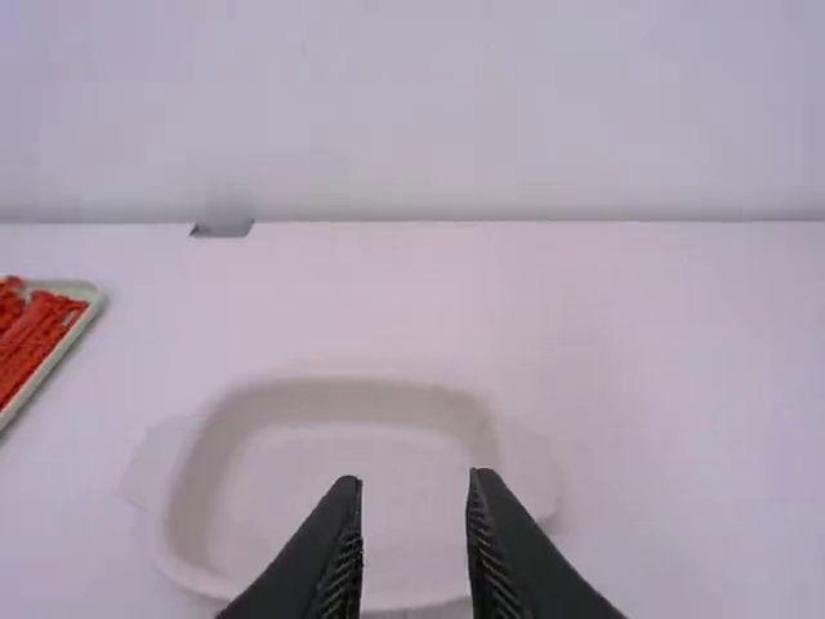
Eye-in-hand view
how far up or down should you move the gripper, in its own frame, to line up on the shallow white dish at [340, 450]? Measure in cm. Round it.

15 down

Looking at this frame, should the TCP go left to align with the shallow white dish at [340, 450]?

Yes.

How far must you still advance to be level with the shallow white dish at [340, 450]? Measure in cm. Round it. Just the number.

19

